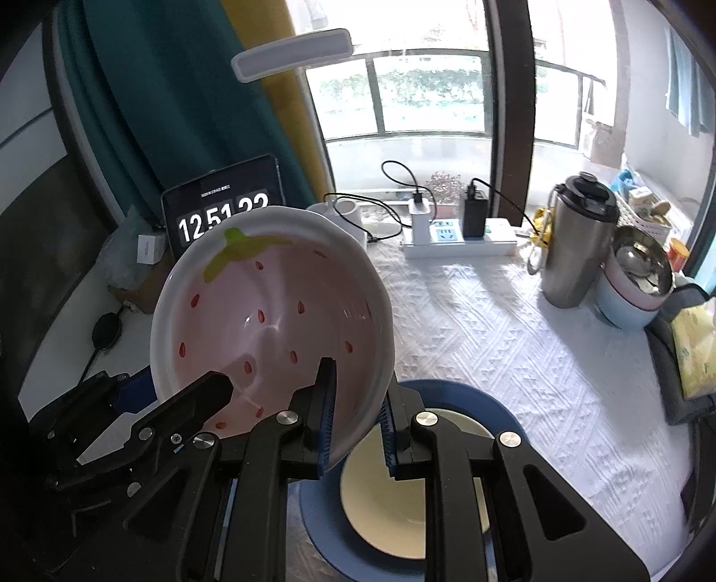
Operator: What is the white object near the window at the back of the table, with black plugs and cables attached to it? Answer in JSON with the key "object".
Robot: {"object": "power strip"}
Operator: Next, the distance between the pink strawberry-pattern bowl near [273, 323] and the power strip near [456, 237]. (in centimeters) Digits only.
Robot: 34.0
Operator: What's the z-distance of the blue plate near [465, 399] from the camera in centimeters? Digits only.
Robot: 19.1
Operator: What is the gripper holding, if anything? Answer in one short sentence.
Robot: The gripper is holding a pink bowl with a strawberry pattern by its rim.
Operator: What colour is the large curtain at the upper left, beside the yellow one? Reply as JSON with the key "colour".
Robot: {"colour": "teal"}
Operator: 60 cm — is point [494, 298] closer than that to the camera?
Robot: yes
